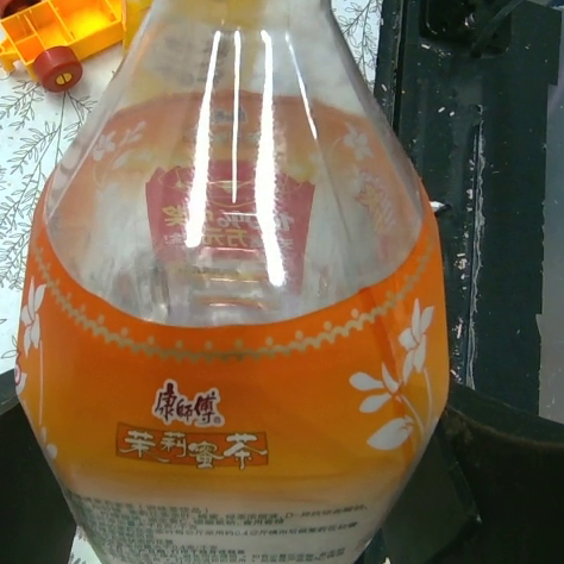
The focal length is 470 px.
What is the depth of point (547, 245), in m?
0.339
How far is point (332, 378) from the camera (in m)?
0.061
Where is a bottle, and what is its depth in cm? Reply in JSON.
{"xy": [232, 367], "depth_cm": 5.9}
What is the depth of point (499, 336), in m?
0.324
